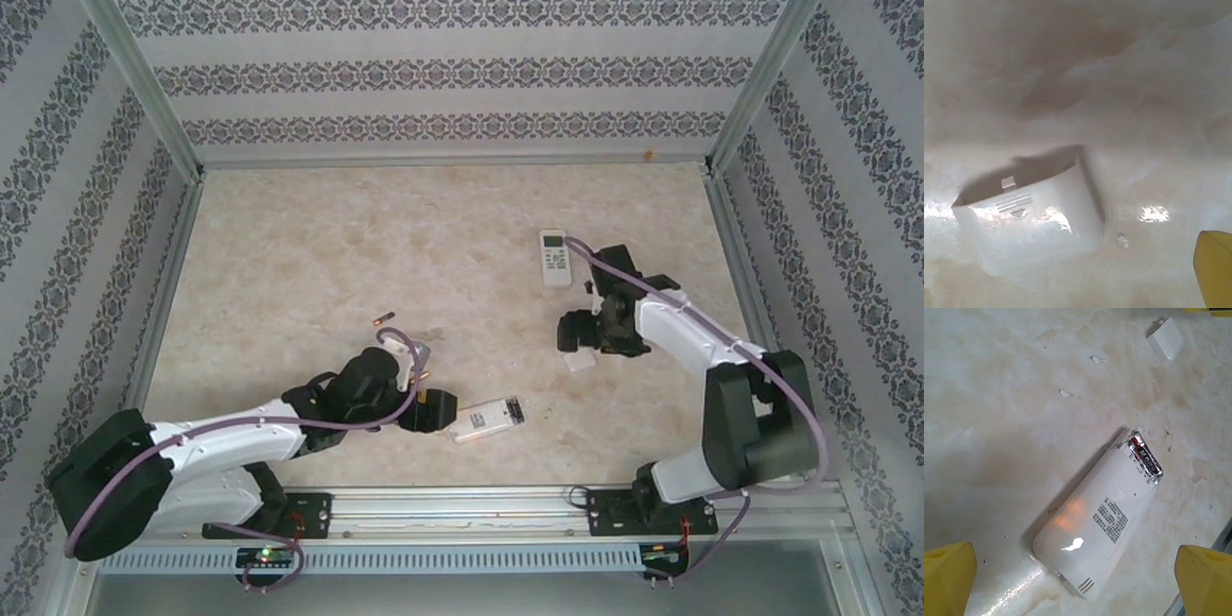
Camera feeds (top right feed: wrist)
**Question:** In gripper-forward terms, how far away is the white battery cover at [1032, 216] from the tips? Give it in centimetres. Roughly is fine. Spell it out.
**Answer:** Three centimetres.

